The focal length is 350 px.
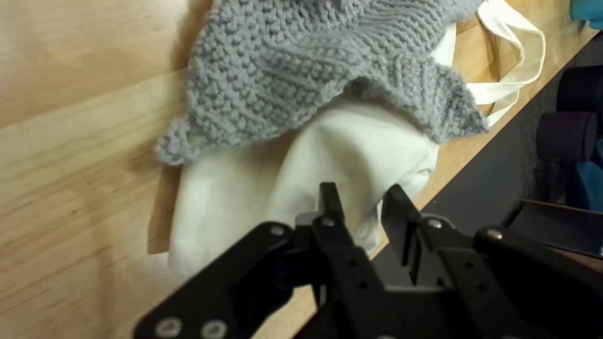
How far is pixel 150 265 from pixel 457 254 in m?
0.153

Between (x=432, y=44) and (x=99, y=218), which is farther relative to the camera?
(x=432, y=44)

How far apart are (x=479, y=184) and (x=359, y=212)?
3.240 metres

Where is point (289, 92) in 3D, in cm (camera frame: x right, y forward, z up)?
(-0.8, 18.1, 4.0)

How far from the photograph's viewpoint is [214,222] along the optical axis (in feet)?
0.662

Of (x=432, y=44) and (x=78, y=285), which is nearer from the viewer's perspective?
(x=78, y=285)

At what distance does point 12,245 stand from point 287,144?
0.137m

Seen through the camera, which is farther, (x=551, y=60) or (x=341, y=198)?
(x=551, y=60)

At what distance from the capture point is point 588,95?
3.844 meters

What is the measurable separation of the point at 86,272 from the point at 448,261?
161 mm

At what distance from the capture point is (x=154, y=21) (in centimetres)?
17.0

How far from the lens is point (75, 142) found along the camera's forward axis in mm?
155

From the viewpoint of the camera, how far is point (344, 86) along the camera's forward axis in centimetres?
17.5

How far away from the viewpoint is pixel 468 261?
97 mm

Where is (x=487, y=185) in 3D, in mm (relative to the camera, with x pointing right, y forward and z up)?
(1674, 3155, -147)

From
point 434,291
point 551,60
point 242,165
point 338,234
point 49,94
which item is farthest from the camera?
point 551,60

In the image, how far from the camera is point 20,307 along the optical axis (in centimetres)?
15.0

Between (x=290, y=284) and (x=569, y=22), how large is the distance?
2.520 feet

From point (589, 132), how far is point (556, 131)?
27.6 cm

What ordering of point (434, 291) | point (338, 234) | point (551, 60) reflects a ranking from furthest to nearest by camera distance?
point (551, 60), point (338, 234), point (434, 291)

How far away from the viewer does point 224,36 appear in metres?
0.173

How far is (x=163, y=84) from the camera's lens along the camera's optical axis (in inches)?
6.94

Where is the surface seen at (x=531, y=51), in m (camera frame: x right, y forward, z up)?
(0.269, 0.409, 0.140)
